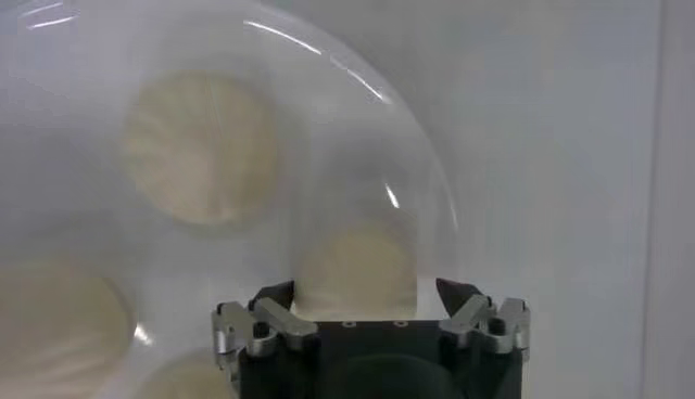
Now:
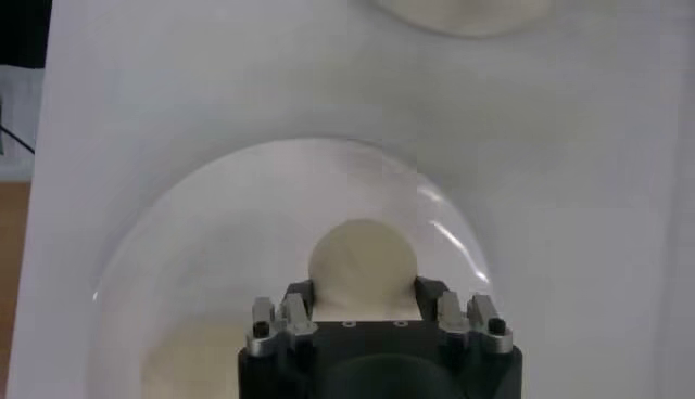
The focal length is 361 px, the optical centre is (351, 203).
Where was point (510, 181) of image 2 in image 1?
[464, 66]
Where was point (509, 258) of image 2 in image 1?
[469, 165]
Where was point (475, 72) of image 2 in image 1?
out of view
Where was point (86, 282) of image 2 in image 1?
out of view
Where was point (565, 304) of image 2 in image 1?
[539, 220]
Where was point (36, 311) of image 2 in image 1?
out of view
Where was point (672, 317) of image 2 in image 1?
[658, 229]
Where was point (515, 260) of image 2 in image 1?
[476, 167]
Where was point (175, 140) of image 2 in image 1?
out of view
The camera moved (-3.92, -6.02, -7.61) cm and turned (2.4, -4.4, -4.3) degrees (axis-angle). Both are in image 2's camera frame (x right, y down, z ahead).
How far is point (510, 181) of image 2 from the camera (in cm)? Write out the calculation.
In image 1: (464, 66)
Lens distortion: small
With the camera's turn undone = (464, 66) rotated by (-2.4, 4.4, 4.3) degrees = (503, 89)
Parallax in y = 89 - 181 = -92 px
Pixels from centre = 89 - 203 = -114 px
Depth = (focal length × move down - pixels from centre × move ahead) / parallax = (361 × (-6.02) - (-114) × (-7.61)) / (-92) = (-2173.22 - 867.54) / (-92) = -3040.76 / (-92) = 33.1 cm
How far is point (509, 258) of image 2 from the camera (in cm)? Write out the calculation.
In image 1: (469, 165)
Lens distortion: small
With the camera's turn undone = (469, 165) rotated by (-2.4, 4.4, 4.3) degrees = (502, 190)
Parallax in y = 190 - 258 = -68 px
Pixels from centre = 190 - 203 = -13 px
Depth = (focal length × move down - pixels from centre × move ahead) / parallax = (361 × (-6.02) - (-13) × (-7.61)) / (-68) = (-2173.22 - 98.93) / (-68) = -2272.15 / (-68) = 33.4 cm
